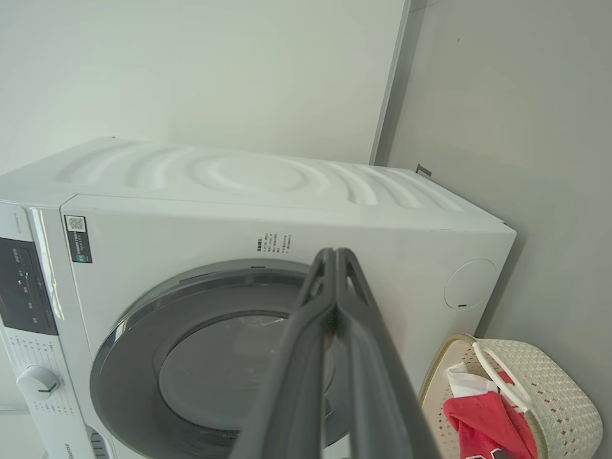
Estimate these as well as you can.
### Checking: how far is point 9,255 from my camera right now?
~43.5 centimeters

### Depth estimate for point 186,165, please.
~64.1 centimeters

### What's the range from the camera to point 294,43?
~92.1 centimeters

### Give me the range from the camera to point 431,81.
~91.9 centimeters

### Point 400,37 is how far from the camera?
~94.2 centimeters

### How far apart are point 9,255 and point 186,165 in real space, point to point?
~31.3 centimeters

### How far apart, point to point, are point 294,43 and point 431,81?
~41.0 centimeters

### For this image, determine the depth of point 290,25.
~90.4 centimeters

